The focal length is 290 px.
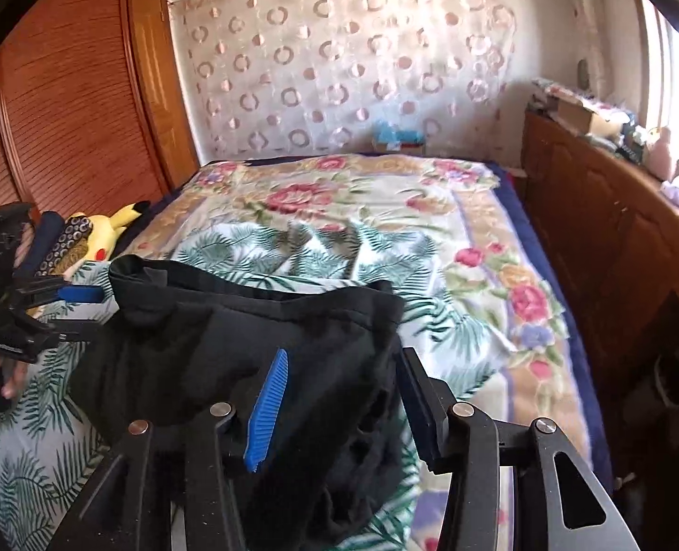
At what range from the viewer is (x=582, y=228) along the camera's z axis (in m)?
0.938

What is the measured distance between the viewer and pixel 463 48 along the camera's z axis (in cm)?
120.3

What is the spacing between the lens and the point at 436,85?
1.417m

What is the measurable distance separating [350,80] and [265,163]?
2.655 ft

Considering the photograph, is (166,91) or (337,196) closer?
(337,196)

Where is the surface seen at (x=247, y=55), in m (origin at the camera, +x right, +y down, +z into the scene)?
(-0.612, -1.454, 1.469)

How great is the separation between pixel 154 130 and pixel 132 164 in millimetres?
205

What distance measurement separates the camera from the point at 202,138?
1.937 m

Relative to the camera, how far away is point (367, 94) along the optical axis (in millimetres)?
1573

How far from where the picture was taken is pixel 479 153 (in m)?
1.608

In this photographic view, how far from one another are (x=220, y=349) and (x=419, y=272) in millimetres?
542

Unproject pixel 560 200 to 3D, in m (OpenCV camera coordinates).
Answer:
(1.088, -0.382, 1.119)

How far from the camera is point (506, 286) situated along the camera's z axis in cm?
59.3

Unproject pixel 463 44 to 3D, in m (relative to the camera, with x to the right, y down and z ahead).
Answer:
(0.706, -1.341, 1.182)

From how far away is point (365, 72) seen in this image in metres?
1.474

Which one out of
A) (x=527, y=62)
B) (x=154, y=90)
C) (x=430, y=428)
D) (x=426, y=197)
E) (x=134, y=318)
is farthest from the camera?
(x=154, y=90)

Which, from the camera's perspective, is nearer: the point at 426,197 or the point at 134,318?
the point at 134,318

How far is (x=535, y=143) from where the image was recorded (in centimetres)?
130.6

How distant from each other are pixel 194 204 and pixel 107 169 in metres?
0.433

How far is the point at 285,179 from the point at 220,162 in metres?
0.453

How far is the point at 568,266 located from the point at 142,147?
2.022 m

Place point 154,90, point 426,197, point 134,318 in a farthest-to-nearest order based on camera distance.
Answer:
point 154,90, point 426,197, point 134,318
